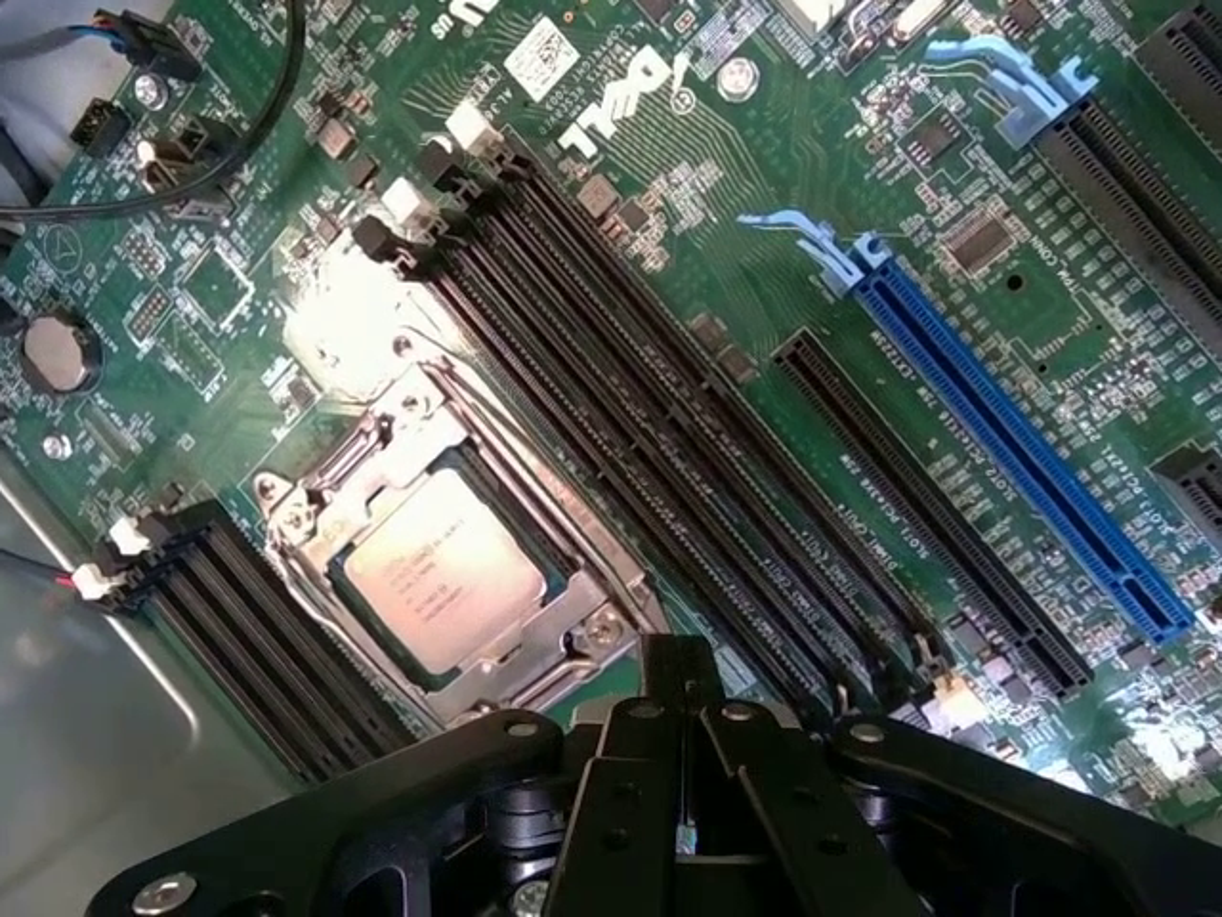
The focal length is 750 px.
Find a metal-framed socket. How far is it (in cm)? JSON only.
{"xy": [394, 461], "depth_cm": 17.8}
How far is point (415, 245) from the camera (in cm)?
16.4
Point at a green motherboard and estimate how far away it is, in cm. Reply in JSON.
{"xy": [915, 172], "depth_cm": 14.4}
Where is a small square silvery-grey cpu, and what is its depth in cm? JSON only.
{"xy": [436, 579], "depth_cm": 18.1}
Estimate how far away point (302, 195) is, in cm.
17.7
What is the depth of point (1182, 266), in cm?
12.7
